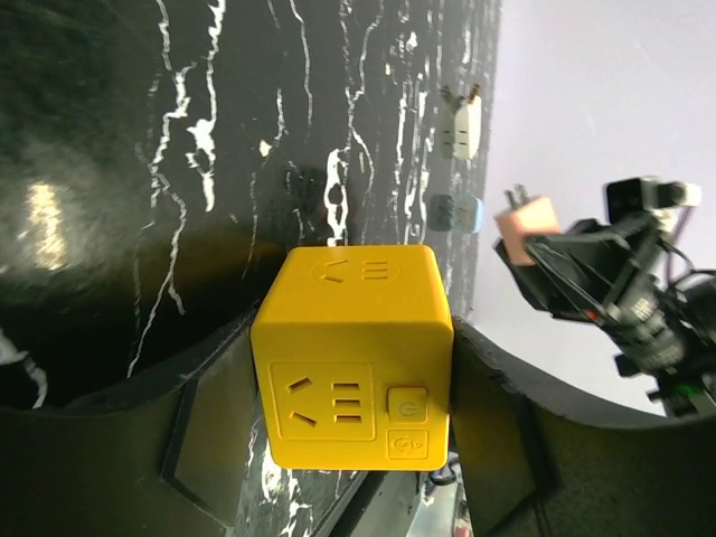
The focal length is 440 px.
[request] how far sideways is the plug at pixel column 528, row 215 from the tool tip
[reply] right 5.1 inches
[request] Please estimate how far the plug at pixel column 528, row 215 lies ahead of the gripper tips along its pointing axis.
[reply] about 6.6 inches
